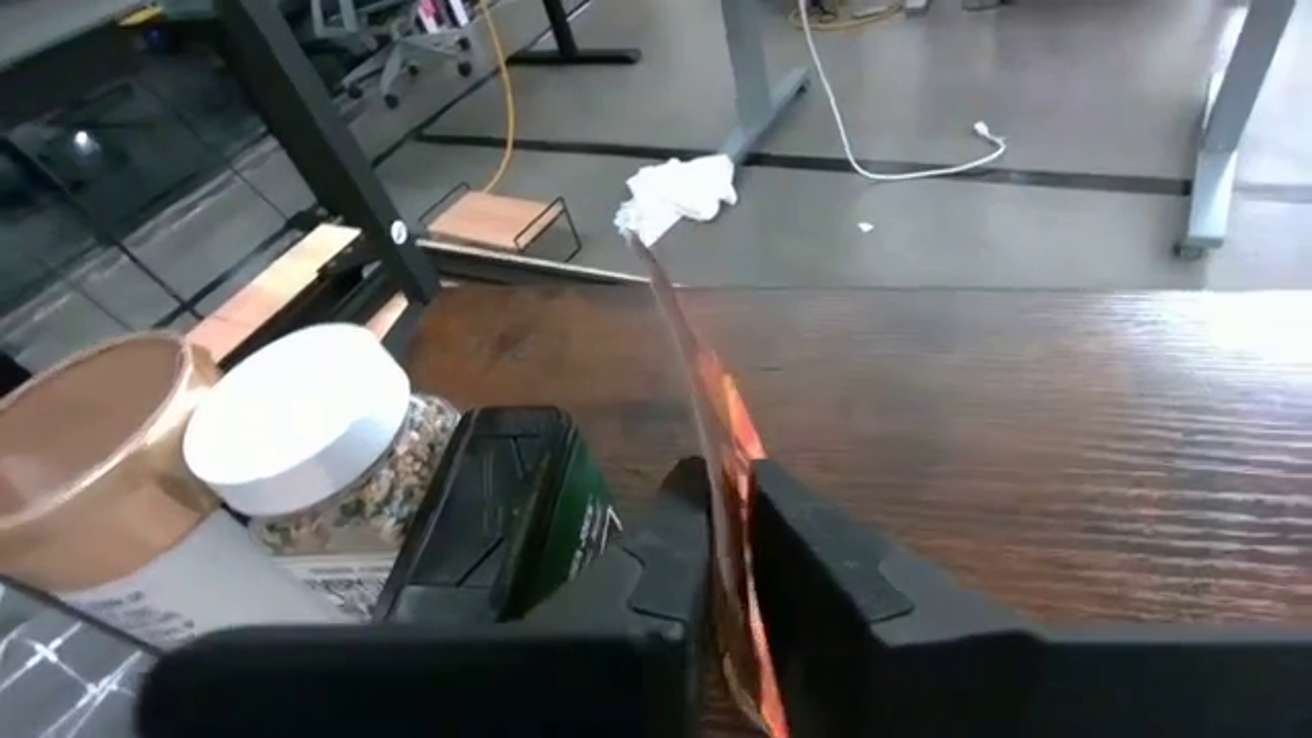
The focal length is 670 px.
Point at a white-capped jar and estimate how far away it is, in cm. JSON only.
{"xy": [316, 439], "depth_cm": 13.5}
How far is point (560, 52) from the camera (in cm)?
320.4
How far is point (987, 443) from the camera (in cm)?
21.9
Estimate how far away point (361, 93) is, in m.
3.438
